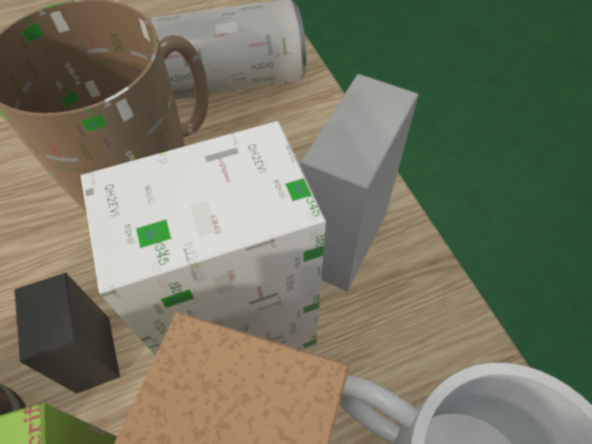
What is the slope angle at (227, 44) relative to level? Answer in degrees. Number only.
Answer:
45
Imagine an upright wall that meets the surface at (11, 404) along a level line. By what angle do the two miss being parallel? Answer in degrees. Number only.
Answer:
0
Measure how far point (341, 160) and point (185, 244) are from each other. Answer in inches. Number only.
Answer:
3.7
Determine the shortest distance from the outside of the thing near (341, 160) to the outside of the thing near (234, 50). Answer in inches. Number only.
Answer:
4.4
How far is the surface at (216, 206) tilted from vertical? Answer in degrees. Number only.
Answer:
90
